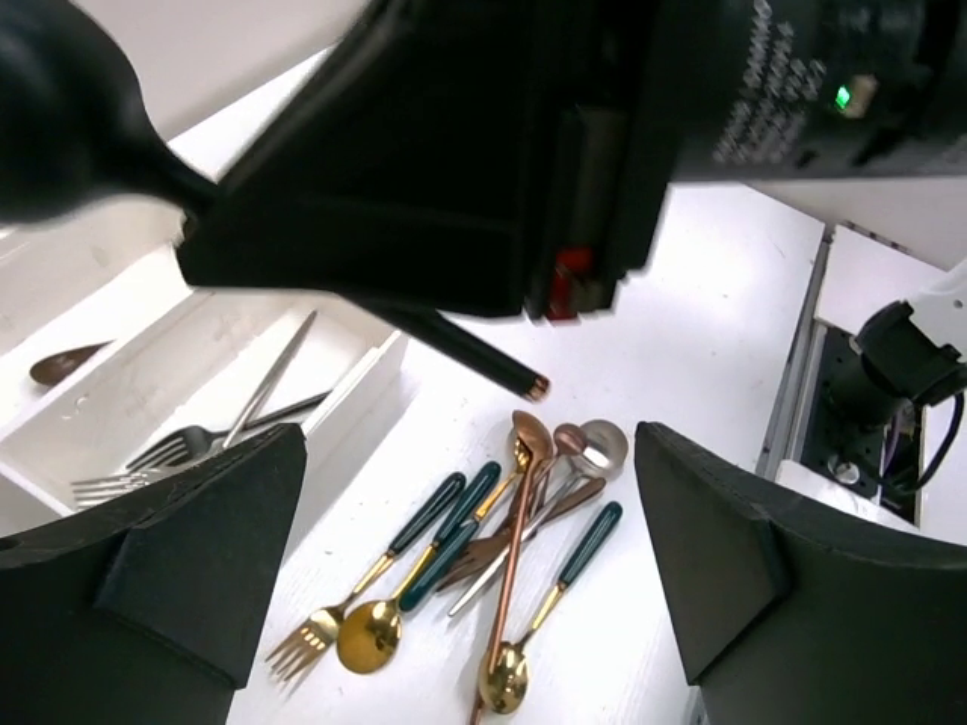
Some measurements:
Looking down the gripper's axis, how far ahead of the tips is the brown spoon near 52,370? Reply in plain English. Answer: The remaining forward travel before the fingers are even with the brown spoon near 52,370 is 203mm.
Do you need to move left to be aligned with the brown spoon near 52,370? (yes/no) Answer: yes
